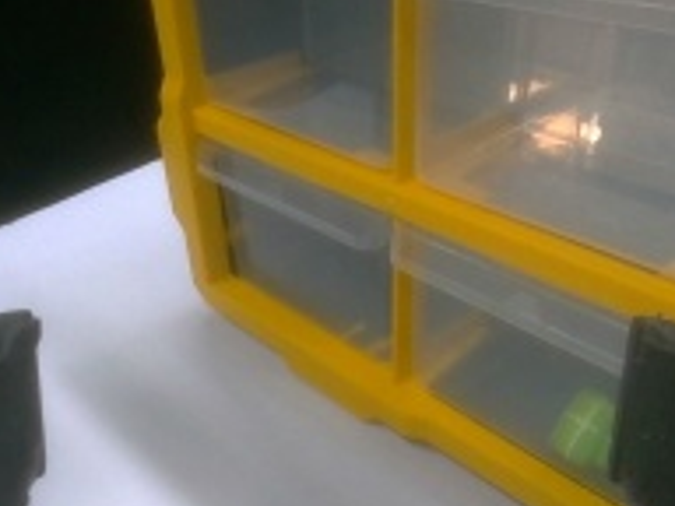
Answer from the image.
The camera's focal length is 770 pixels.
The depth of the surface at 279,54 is 30 centimetres.
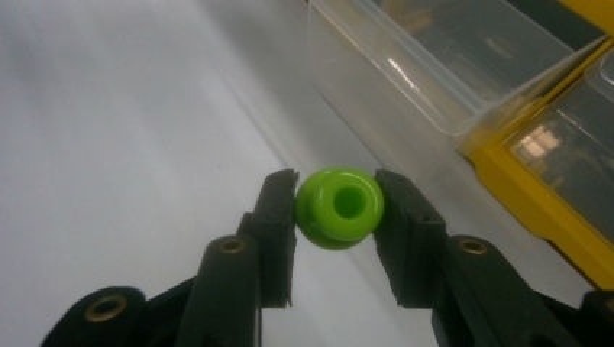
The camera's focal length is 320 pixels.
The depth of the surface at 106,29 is 25 centimetres.
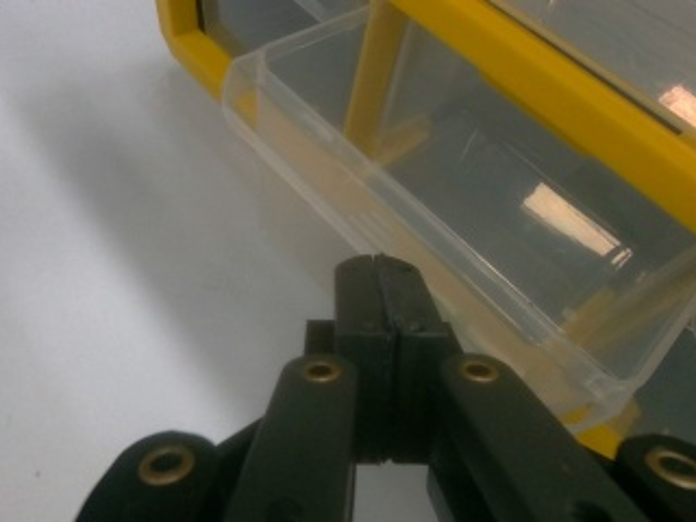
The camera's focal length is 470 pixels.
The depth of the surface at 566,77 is 12 centimetres.
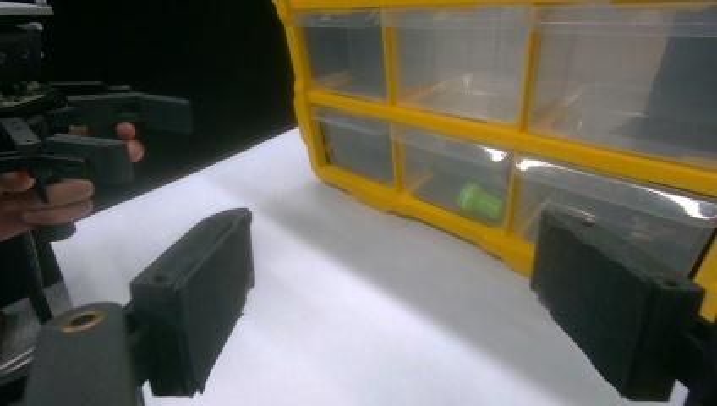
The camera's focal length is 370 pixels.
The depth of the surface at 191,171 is 56 centimetres.
